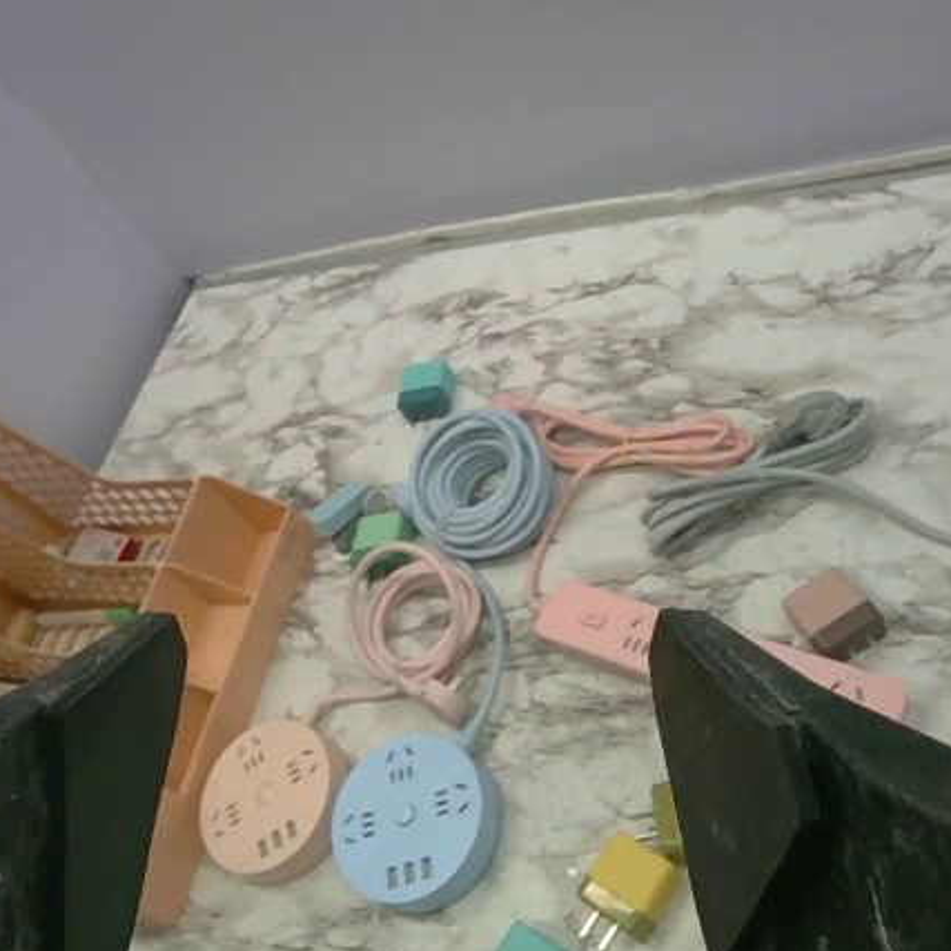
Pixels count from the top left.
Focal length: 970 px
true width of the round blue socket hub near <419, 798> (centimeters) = 10.7
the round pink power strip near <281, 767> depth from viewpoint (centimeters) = 67.1
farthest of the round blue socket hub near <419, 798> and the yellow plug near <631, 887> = round blue socket hub
